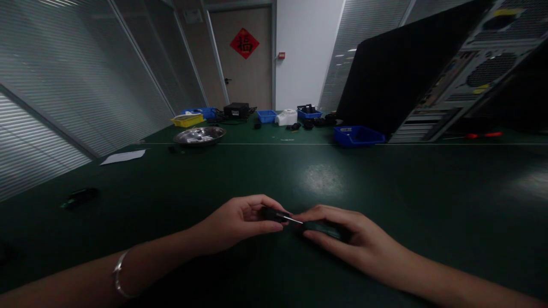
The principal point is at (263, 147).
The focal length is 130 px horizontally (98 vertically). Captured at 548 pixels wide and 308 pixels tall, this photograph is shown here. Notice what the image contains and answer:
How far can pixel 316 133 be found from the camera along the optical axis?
0.63m

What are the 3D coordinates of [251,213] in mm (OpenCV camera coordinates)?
(-20, 146, 222)

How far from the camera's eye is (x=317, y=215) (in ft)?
0.58

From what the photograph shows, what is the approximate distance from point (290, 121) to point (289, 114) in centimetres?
4.4

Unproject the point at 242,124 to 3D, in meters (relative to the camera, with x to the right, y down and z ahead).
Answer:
(-0.120, -0.187, 0.763)

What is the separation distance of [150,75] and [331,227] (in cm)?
264.7

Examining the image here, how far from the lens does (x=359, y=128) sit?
20.13 inches

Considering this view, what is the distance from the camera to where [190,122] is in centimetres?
75.8

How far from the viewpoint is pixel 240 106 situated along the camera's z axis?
2.757ft

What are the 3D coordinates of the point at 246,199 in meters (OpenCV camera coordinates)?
(-0.025, 0.105, 0.205)

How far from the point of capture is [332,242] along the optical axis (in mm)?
161

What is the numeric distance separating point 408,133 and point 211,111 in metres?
0.99

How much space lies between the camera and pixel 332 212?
172mm

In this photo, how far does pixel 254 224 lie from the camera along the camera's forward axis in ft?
0.59

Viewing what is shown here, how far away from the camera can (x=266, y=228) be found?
0.18m

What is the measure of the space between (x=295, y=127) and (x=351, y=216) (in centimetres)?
53.7

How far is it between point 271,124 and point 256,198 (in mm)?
599
